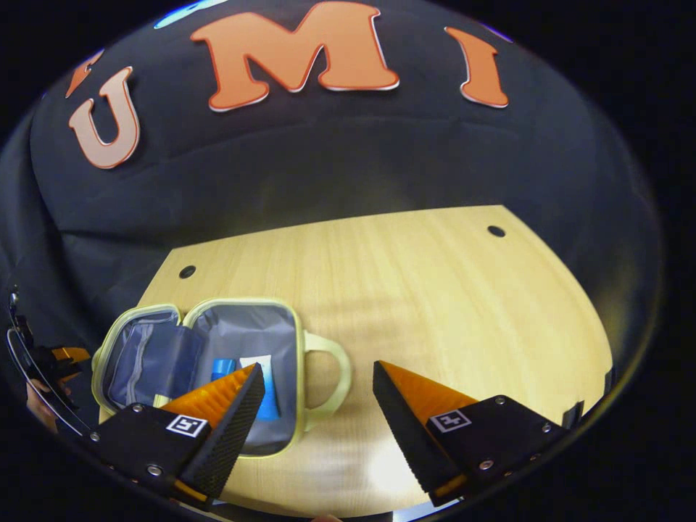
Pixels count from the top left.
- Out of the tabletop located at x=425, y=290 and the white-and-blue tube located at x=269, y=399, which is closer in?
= white-and-blue tube
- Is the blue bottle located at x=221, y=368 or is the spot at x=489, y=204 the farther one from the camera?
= spot at x=489, y=204
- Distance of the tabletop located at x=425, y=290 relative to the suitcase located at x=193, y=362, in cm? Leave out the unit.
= 44.2
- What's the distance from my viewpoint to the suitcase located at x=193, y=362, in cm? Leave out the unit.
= 28.2
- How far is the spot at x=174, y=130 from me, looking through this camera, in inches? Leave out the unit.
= 12.1
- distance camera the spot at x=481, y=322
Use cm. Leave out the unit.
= 36.6
